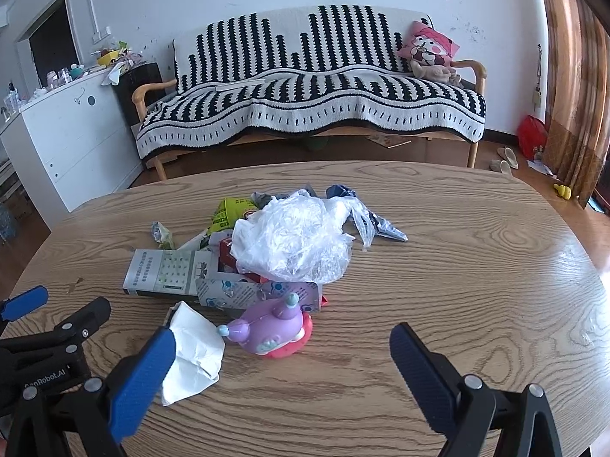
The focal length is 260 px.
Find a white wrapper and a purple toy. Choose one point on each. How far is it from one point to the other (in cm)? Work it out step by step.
White wrapper: at (192, 356), depth ≈ 18.5 cm
Purple toy: at (271, 331), depth ≈ 18.0 cm
Gap across the image ≈ 6.7 cm
Depth gap = 18.5 - 18.0 = 0.5 cm
Total distance = √(gap across the image² + depth gap²) = √(6.7² + 0.5²) = 6.7 cm
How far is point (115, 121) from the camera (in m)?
1.314
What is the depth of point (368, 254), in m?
0.294
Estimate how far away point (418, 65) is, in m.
0.955
